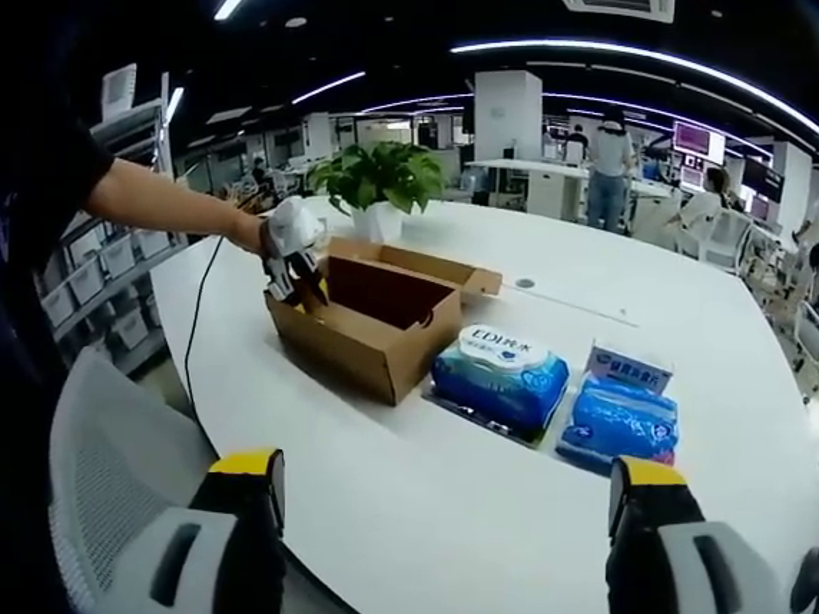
- the blue wet-wipe pack at column 501, row 375 width estimate: 14.1 centimetres
- direct distance the potted plant at column 384, row 178–the blue wet-wipe pack at column 501, row 375: 62.1 centimetres
